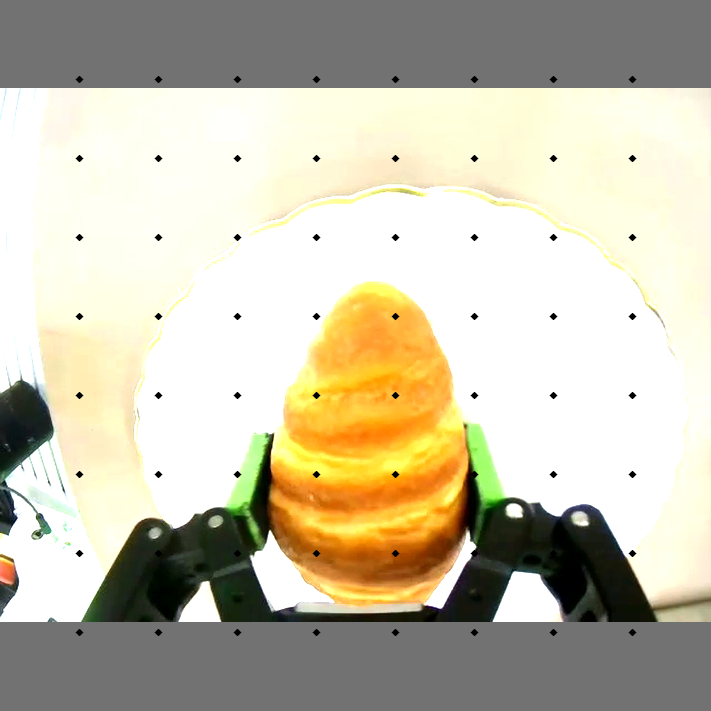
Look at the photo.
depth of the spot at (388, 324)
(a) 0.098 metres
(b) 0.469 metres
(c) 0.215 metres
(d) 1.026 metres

a

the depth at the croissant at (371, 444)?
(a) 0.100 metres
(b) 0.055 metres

a

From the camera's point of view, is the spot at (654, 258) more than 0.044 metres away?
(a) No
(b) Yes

b

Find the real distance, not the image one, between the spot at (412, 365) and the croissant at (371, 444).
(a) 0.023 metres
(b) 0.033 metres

a

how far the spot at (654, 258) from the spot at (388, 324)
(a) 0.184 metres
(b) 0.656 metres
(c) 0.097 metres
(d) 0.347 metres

c

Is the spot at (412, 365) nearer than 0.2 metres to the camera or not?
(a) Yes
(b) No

a

